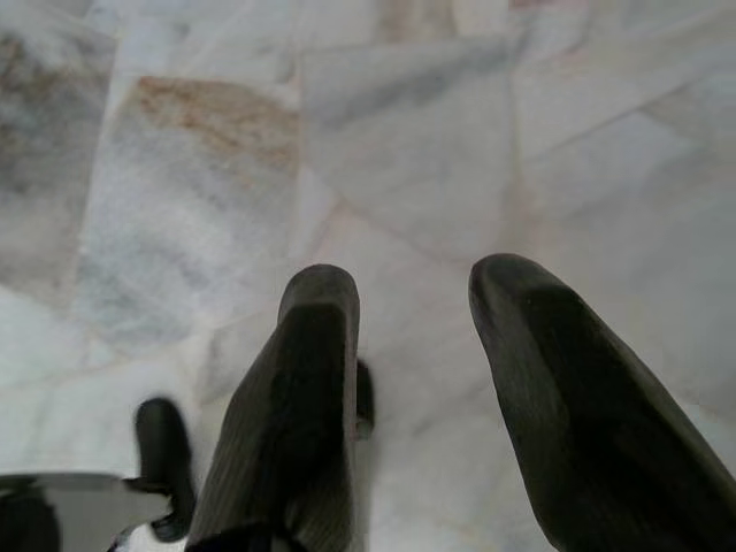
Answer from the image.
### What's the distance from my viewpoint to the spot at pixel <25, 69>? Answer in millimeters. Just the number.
712

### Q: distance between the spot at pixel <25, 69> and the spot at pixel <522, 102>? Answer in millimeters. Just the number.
761

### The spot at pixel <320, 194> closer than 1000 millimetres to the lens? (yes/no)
yes

